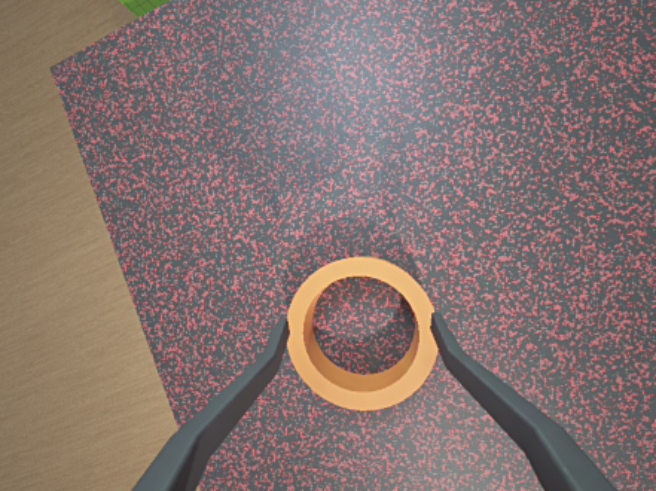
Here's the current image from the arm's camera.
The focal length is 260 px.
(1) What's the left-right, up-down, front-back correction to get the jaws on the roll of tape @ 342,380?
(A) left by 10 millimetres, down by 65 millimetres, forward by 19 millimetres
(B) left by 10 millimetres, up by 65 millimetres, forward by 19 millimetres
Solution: A
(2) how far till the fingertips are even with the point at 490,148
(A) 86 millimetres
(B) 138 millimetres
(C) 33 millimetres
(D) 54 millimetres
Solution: A
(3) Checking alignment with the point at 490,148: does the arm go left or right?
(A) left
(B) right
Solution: B
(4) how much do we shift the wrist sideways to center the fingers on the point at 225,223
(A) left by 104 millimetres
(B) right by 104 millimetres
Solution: A
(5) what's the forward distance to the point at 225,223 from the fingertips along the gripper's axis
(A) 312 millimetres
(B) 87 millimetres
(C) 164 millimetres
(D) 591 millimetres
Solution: B
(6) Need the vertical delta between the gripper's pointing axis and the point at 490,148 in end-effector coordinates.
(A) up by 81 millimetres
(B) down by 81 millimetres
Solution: A
